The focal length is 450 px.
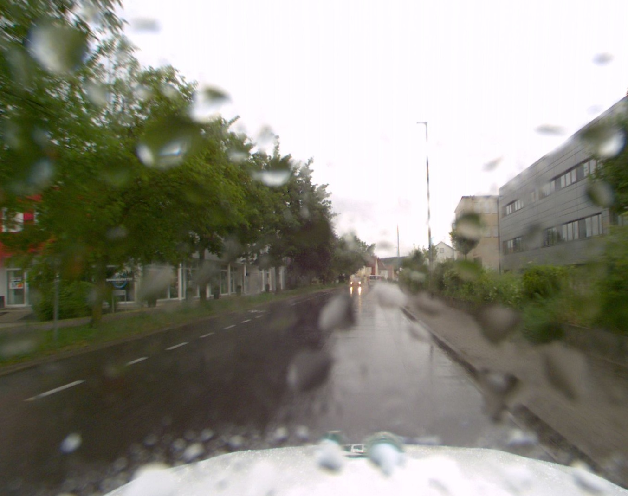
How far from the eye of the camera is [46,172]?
7.98m

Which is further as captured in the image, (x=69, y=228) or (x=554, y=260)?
(x=554, y=260)

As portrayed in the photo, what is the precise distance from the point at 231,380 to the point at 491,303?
8.57 meters

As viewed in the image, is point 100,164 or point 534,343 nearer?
point 534,343

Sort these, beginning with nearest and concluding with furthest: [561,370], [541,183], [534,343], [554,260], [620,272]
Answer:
[620,272]
[561,370]
[534,343]
[554,260]
[541,183]

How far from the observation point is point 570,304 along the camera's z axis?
25.7 ft

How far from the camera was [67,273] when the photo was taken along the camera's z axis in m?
14.4

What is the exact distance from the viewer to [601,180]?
36.3 feet

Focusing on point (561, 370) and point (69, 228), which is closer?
point (561, 370)

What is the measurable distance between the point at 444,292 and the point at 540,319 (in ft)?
41.8

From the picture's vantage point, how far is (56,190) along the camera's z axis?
9490 millimetres

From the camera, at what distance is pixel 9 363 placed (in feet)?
26.4

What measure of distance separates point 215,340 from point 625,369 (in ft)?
28.6

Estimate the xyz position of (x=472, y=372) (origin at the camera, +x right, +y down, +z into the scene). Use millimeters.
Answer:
(2546, 1950, 6818)

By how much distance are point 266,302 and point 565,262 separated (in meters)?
19.2

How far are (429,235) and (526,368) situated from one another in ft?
62.5

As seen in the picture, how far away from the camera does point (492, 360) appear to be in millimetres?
7128

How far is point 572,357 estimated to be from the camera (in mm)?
6847

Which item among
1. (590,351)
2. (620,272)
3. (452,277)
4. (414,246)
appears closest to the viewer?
(620,272)

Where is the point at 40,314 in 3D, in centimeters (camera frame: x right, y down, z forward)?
(-1337, 333, 2365)

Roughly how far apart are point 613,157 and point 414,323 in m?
7.33

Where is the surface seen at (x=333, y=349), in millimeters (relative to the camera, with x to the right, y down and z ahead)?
(463, 2132, 9444)

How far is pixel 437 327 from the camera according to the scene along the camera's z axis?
39.8ft
